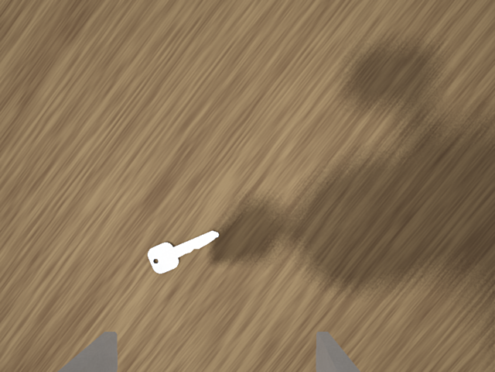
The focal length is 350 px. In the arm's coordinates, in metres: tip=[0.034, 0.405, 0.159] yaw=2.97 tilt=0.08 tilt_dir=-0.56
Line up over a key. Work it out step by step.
Key: pixel (172, 253)
Spot straight below the gripper: (239, 271)
Gap right in the picture ~ -0.047 m
Gap up in the picture ~ 0.013 m
Picture right, in the arm's axes = (cos(yaw), sin(yaw)) = (cos(2.97), sin(2.97)) = (-0.985, 0.171)
Picture up, in the arm's axes = (-sin(yaw), cos(yaw)) = (-0.171, -0.985)
Move = gap right * picture right + gap up * picture up = -0.047 * (-0.985, 0.171) + 0.013 * (-0.171, -0.985) = (0.044, -0.021) m
Goal = tip + move = (0.034, 0.405) + (0.044, -0.021) = (0.078, 0.384) m
Length of the move = sqrt(0.044**2 + (-0.021)**2) = 0.049 m
Lined up before moving (within 0.02 m)? 0.049 >= 0.02, so no
